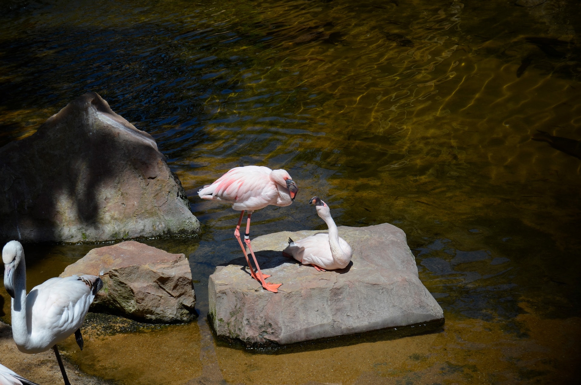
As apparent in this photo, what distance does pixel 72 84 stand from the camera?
19.6 metres

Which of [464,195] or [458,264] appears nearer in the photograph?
[458,264]

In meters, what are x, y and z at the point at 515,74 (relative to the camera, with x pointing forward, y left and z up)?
(16.30, -3.65, 1.92)

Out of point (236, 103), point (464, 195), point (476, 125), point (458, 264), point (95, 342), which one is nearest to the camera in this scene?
point (95, 342)

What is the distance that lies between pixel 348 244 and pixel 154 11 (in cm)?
2076

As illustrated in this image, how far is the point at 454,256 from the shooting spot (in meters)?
9.75

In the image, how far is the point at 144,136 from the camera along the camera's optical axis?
37.2 feet

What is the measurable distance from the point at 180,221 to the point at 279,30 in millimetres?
12699

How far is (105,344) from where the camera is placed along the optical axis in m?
7.91

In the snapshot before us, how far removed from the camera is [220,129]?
612 inches

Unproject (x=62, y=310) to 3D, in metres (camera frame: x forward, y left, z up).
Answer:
(6.59, 1.49, -0.77)

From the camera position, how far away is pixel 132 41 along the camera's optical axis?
23.5m

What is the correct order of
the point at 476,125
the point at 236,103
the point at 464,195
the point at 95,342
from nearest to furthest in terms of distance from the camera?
the point at 95,342 → the point at 464,195 → the point at 476,125 → the point at 236,103

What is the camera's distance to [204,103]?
17.4 meters

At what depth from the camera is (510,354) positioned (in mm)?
7406

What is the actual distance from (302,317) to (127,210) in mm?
3564

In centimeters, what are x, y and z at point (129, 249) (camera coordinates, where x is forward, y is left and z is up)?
(895, 143, -50)

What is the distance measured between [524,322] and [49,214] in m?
5.14

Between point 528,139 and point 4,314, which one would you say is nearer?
point 4,314

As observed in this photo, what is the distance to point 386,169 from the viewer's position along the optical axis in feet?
42.4

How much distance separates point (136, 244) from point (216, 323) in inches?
62.0

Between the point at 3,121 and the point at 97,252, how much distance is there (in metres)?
9.20

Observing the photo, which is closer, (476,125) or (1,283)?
(1,283)
